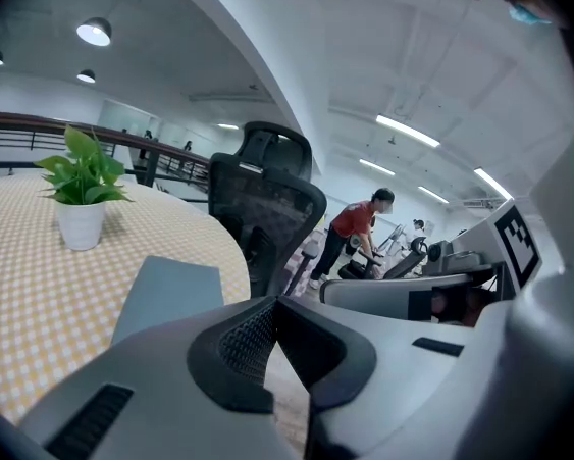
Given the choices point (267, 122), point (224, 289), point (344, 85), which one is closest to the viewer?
point (224, 289)

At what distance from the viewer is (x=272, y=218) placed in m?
0.554

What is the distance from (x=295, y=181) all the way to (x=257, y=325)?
43.0 cm

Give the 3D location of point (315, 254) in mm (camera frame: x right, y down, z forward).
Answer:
(154, 132, 823)

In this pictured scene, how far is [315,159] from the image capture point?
4.149 m

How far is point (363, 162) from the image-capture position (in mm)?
4924

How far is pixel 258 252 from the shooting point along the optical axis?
2.109ft

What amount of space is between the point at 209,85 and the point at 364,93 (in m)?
3.712

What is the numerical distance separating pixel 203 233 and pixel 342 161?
19.786 feet

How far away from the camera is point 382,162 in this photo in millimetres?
4775

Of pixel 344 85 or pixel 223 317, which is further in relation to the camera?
pixel 344 85

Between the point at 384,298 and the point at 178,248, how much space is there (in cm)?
40.0

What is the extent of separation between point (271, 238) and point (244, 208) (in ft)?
0.526

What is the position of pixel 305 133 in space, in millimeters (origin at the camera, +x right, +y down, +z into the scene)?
(391, -1925, 2733)

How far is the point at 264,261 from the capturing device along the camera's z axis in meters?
0.640

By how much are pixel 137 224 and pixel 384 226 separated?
20.681ft

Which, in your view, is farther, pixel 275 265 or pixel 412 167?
pixel 412 167

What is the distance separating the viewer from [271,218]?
0.556 metres

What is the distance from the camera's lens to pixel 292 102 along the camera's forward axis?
71.66 inches

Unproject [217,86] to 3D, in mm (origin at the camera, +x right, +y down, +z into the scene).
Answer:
(-1690, -3607, 2704)

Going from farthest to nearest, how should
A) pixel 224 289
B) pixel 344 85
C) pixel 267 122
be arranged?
pixel 344 85 > pixel 267 122 > pixel 224 289

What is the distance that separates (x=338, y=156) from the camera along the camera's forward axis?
535.2 cm

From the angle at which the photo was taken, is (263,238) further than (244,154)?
Yes
